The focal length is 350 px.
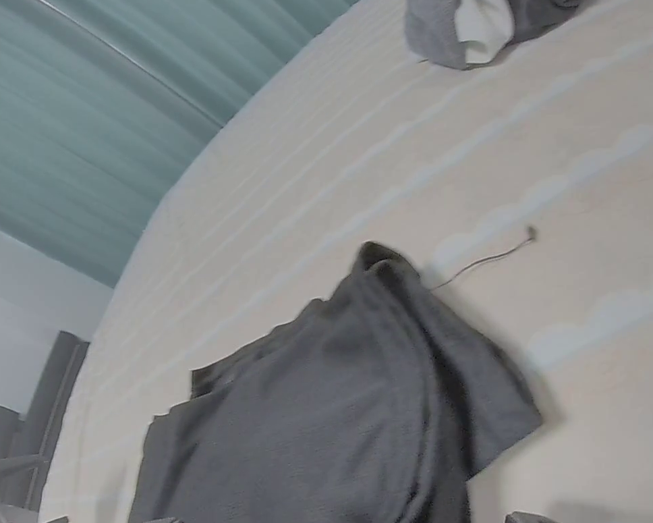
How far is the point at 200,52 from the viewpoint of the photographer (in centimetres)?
145.1

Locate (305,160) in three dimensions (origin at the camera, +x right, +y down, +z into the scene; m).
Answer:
(-0.025, -0.119, 0.421)

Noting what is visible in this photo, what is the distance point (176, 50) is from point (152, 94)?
0.25m

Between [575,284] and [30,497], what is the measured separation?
8.541 ft

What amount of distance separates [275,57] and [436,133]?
149.3 centimetres

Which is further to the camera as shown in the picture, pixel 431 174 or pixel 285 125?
pixel 285 125

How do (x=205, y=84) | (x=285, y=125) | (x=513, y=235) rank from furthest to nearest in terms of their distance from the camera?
(x=205, y=84) > (x=285, y=125) > (x=513, y=235)

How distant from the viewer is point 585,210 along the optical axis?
0.463ft

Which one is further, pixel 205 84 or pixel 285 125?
pixel 205 84

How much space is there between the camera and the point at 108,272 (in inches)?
93.23

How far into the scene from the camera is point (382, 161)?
0.29 metres

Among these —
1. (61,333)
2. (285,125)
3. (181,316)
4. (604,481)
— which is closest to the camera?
(604,481)

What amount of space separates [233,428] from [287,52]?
1.63m

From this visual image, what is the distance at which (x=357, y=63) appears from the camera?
1.731ft

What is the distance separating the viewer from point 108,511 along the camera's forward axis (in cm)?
32.0

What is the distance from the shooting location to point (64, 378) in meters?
1.94

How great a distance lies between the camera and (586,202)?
0.14 metres

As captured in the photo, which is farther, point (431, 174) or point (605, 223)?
point (431, 174)

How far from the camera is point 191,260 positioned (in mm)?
558

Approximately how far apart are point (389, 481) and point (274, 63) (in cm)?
171.2

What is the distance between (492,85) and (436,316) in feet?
0.69

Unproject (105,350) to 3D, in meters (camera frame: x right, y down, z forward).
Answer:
(-0.561, 0.199, 0.778)

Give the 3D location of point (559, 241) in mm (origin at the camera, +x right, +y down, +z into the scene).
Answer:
(104, -14, 142)
